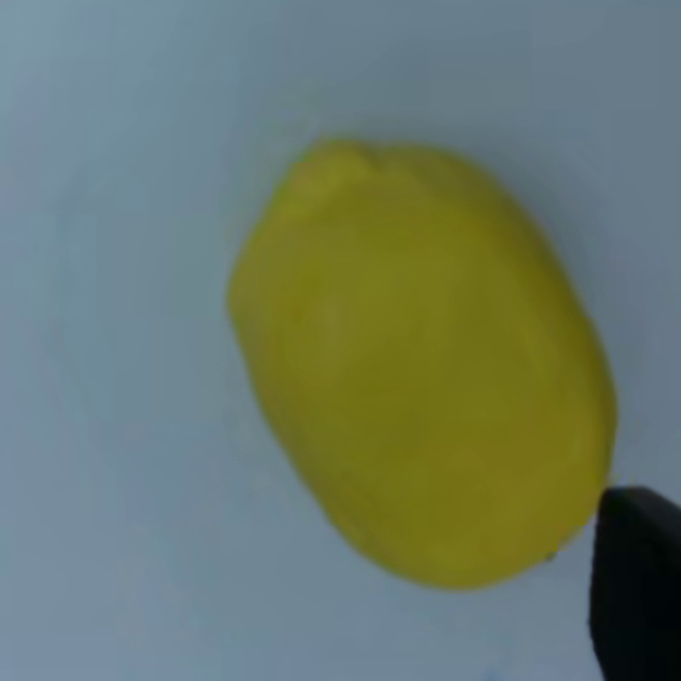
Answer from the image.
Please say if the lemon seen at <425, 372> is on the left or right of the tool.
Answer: Looks like right.
